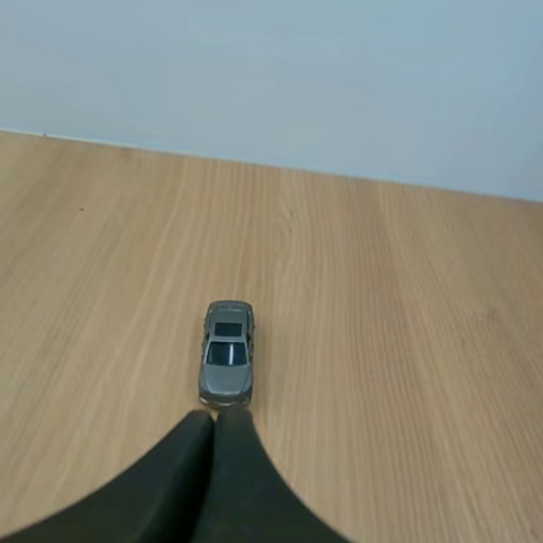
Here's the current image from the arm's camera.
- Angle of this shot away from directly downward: 52 deg
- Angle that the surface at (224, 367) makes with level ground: 17 deg
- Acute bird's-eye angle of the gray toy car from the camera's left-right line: 87 deg
